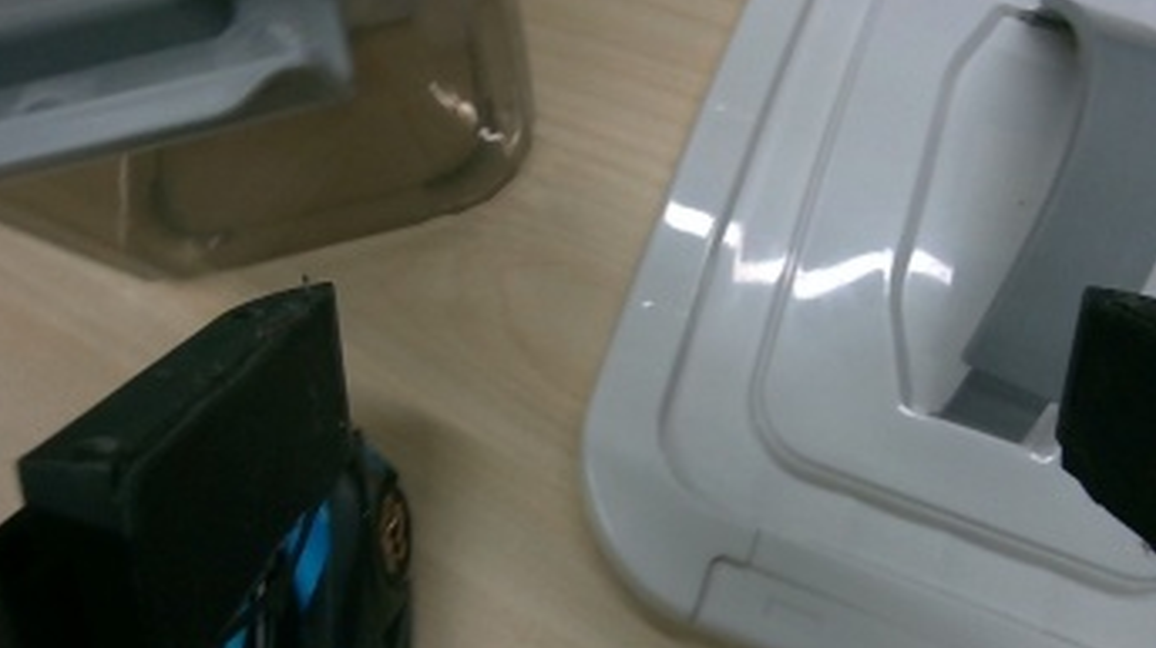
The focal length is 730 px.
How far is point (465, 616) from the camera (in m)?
0.164
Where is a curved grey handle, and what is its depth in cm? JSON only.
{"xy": [1117, 189], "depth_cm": 14.6}
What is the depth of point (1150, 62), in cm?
15.6
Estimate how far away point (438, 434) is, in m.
0.182
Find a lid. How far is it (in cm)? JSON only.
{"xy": [851, 518], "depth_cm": 16.6}
